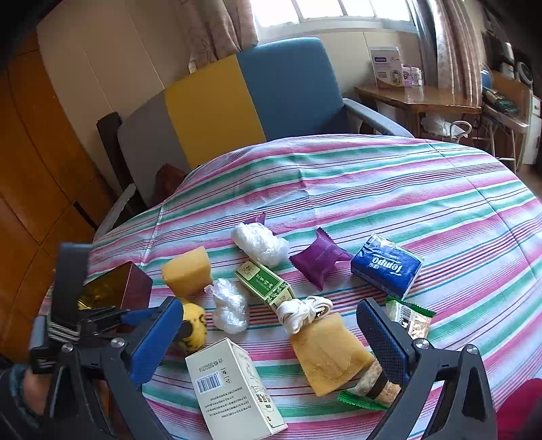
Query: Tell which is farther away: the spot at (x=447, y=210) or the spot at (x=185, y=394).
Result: the spot at (x=447, y=210)
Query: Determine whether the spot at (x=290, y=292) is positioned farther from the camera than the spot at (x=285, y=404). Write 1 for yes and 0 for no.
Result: 1
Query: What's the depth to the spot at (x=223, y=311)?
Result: ~21.3 centimetres
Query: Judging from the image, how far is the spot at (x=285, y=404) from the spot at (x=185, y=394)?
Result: ~11.8 centimetres
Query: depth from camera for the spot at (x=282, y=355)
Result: ~18.9 centimetres
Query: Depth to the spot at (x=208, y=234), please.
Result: ~36.2 centimetres
